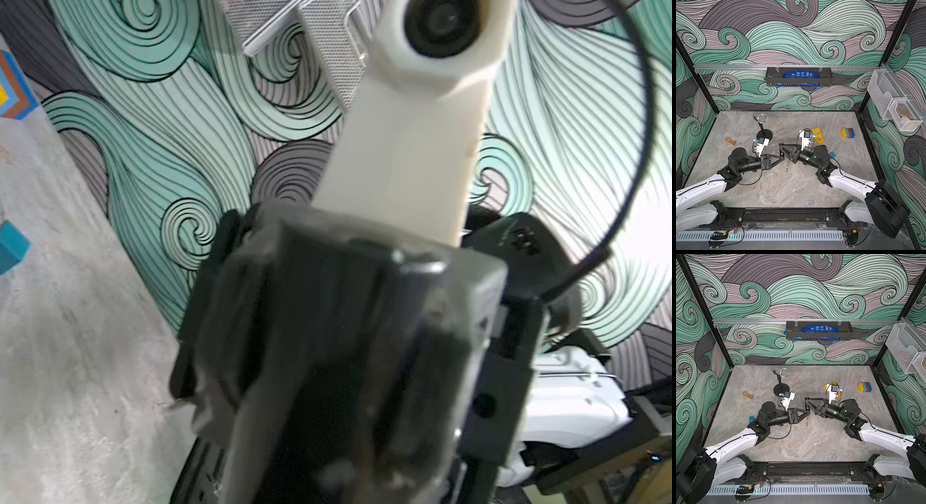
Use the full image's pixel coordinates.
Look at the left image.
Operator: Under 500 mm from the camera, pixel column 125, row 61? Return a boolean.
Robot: False
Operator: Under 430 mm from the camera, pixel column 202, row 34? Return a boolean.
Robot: False
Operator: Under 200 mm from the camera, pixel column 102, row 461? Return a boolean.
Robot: False
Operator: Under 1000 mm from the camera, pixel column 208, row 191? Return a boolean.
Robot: True
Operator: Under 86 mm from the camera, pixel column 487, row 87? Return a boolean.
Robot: False
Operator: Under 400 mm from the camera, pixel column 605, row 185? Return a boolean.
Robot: False
